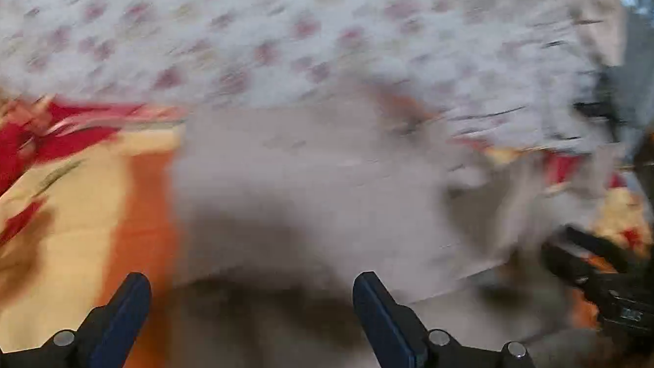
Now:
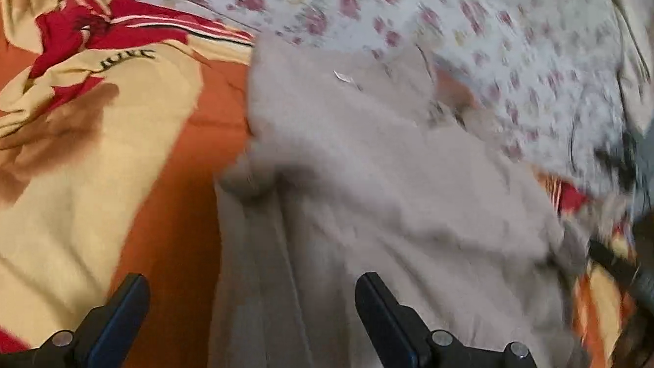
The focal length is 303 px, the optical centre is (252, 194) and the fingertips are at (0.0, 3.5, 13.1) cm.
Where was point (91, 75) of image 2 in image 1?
[35, 199]
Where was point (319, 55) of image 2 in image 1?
[247, 115]
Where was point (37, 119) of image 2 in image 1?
out of view
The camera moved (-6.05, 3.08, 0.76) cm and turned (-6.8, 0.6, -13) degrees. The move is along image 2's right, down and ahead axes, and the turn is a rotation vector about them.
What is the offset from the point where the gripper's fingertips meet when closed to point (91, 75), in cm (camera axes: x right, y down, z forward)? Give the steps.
Match in image 1: (35, 199)
Lens distortion: too large to triangulate
Estimated depth ≈ 21.8 cm
Right of the camera ≈ -13.8 cm
Down from the camera ≈ -10.1 cm
From the fingertips = (right, down, depth) - fingertips = (-13.8, -10.1, 21.8) - (0.0, 3.5, 13.1) = (-13.8, -13.6, 8.7) cm
Between the fingers? no
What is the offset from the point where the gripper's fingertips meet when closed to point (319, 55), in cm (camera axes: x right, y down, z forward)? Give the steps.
Match in image 1: (247, 115)
Lens distortion: too large to triangulate
Estimated depth ≈ 28.0 cm
Right of the camera ≈ 6.8 cm
Down from the camera ≈ -14.1 cm
From the fingertips = (right, down, depth) - fingertips = (6.8, -14.1, 28.0) - (0.0, 3.5, 13.1) = (6.8, -17.6, 14.9) cm
Between the fingers? no
